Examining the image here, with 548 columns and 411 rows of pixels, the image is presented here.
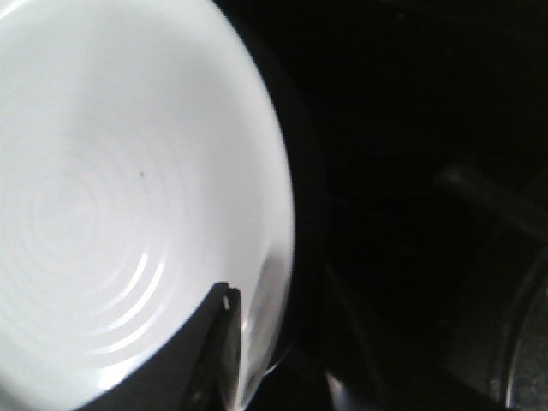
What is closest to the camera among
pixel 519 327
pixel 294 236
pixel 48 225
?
pixel 519 327

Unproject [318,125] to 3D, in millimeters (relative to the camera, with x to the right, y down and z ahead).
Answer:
(15, -22, 132)

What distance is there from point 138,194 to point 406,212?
0.088 metres

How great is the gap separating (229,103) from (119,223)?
0.060 metres

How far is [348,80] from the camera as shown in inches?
5.07

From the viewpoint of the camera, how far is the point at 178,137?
139 millimetres

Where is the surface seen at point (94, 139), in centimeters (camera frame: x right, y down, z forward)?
(-6.3, -2.0, 15.1)

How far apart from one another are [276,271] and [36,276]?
0.338ft

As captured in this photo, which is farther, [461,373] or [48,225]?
[48,225]

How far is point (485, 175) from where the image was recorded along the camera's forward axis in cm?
11.6

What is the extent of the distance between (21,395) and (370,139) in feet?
0.528

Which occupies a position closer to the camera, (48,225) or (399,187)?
(399,187)

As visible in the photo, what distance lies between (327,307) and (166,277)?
0.067 m

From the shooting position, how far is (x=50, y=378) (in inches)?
6.28

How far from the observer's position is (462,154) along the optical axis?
0.119 metres

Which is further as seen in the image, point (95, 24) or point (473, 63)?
point (95, 24)

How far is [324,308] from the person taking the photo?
101 mm

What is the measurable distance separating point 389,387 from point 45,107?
150mm

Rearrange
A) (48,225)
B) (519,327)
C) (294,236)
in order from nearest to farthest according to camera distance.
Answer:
(519,327) → (294,236) → (48,225)

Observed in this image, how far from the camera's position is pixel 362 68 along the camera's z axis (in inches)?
5.01

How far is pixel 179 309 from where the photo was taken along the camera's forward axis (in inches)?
5.44

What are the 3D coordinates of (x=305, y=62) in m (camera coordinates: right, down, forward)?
(0.011, -0.042, 0.133)

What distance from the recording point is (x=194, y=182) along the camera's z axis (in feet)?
0.451
